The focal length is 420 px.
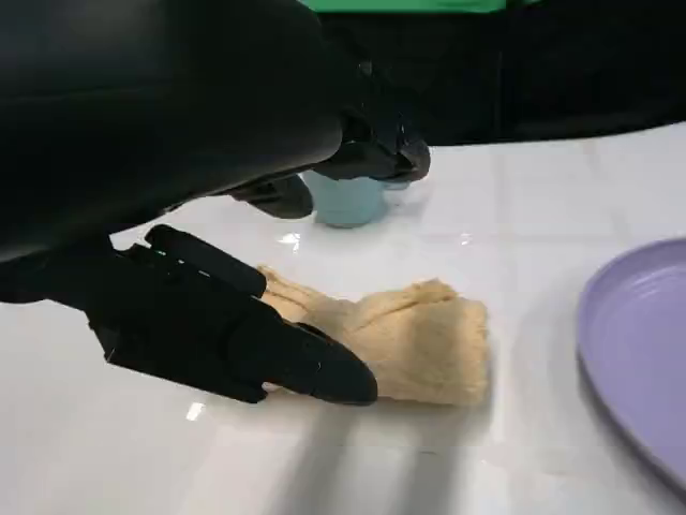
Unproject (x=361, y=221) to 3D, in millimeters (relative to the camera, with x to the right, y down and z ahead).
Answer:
(12, -36, 402)

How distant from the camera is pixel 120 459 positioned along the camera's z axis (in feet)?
0.84

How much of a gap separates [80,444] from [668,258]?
15.85 inches

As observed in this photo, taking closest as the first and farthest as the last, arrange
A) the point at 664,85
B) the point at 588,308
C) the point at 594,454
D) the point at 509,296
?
the point at 594,454
the point at 588,308
the point at 509,296
the point at 664,85

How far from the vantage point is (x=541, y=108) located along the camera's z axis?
0.74m

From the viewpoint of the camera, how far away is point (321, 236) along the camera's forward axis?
1.320ft

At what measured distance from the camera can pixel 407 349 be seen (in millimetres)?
213

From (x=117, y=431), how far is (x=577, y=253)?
13.72 inches

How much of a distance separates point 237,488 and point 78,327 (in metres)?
0.23

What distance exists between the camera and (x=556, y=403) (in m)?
0.23

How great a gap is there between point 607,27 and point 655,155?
35.2 centimetres

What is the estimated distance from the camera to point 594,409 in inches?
8.87

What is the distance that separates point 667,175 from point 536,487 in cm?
32.1

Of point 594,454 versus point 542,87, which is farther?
point 542,87

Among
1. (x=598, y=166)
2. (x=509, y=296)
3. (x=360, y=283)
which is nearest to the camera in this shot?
(x=509, y=296)

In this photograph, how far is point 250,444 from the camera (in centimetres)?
24.8

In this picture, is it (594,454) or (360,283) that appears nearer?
(594,454)

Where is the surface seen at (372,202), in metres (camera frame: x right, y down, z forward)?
(0.022, -0.054, 0.397)

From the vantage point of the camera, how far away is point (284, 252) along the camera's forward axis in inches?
15.54

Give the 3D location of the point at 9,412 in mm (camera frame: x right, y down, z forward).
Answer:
(-247, 112, 303)

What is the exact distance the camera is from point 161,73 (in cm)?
6.1

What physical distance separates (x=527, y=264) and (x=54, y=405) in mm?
364

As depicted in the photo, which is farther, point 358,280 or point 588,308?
point 358,280
